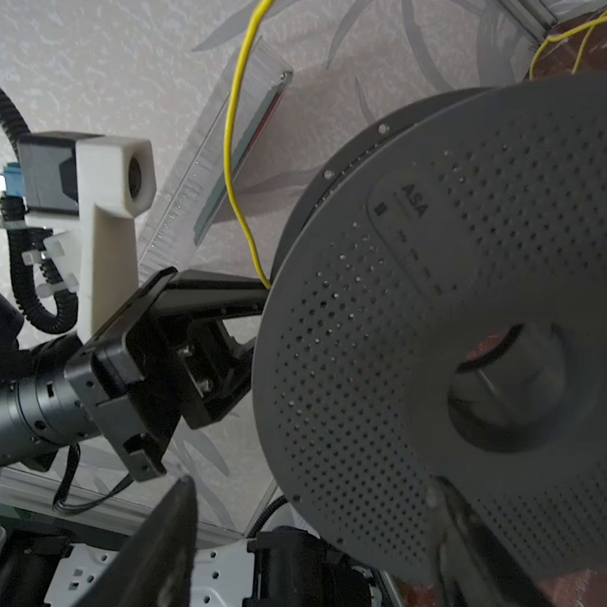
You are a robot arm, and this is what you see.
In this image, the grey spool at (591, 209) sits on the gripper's right.
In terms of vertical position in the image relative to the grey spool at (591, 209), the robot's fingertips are further down.
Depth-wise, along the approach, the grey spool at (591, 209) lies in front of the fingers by 50 mm.
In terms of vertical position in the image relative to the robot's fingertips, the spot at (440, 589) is further down.
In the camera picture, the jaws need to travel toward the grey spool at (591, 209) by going up.
